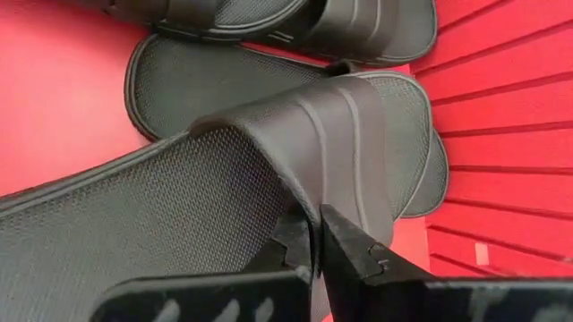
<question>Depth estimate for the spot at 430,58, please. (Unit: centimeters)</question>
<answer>24.6 cm</answer>
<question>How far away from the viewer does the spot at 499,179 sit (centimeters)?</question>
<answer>21.2 cm</answer>
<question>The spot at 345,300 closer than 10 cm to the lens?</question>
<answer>yes</answer>
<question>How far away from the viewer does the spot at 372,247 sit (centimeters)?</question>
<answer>7.0 cm</answer>
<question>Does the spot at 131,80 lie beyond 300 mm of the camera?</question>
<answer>no</answer>
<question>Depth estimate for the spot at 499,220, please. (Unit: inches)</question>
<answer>8.4 in</answer>
